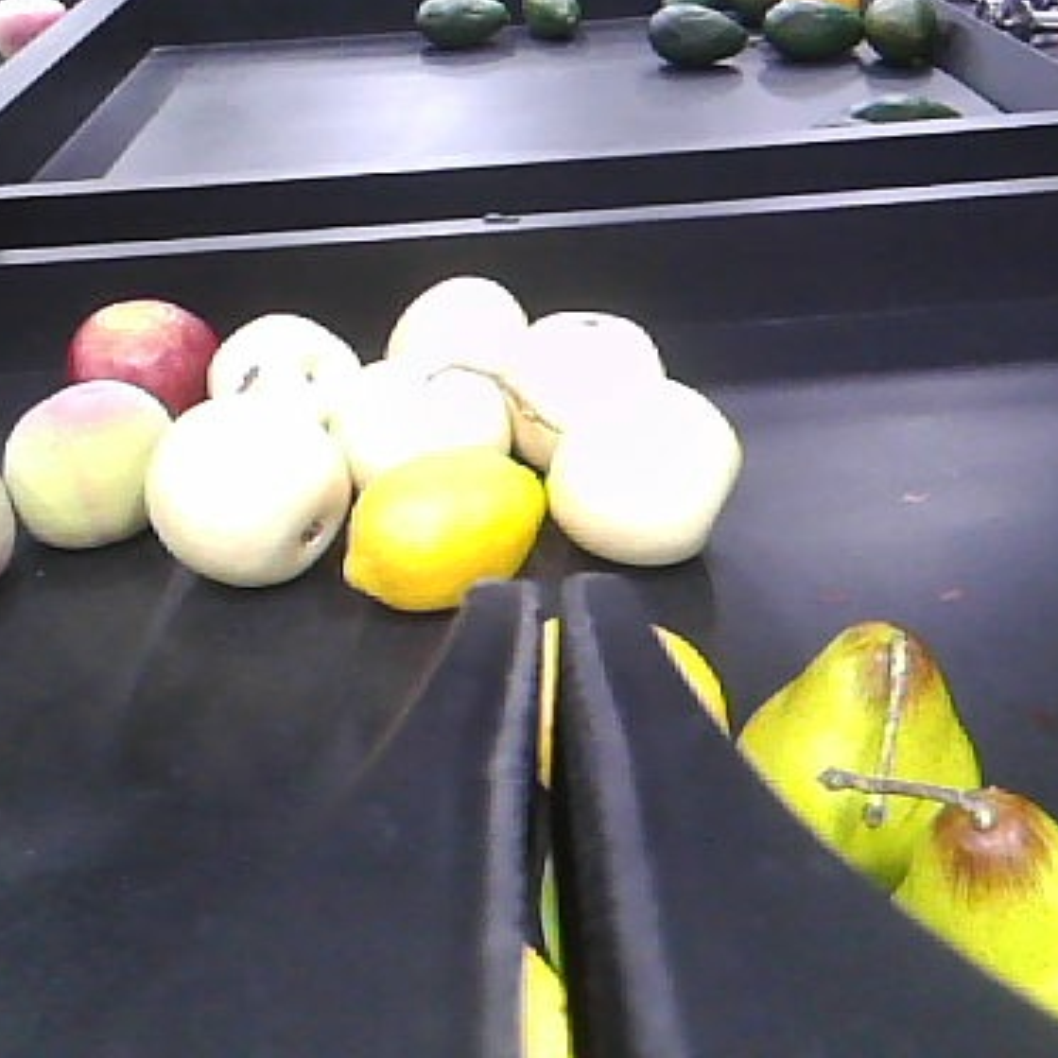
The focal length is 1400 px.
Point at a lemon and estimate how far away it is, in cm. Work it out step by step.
Location: (446, 520)
Opposite edges: (350, 530), (537, 530)
Size in pixels = 537 − 350 = 187 px
Real size ≈ 7.9 cm
Depth = focal length × real size ÷ size in pixels = 1400 × 7.9 ÷ 187 = 59.1 cm
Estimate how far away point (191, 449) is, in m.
0.60
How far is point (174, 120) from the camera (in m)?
1.31
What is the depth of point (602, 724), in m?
0.09
